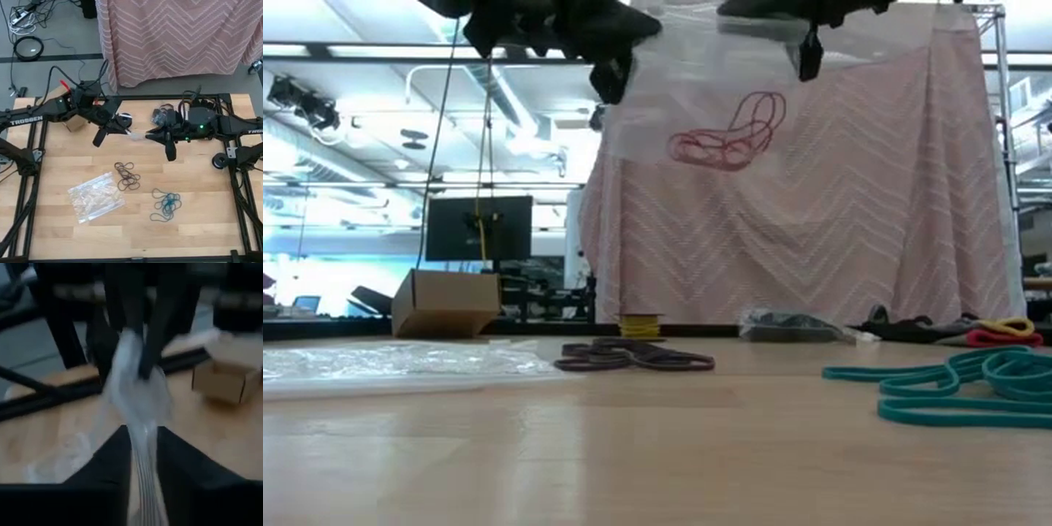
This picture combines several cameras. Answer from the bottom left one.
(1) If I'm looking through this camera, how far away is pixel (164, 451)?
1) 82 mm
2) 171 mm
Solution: 1
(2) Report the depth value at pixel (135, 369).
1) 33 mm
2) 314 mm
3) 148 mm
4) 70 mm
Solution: 3
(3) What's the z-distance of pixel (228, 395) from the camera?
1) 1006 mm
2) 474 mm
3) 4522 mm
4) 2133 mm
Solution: 2
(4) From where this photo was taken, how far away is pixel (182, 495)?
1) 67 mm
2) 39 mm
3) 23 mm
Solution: 1
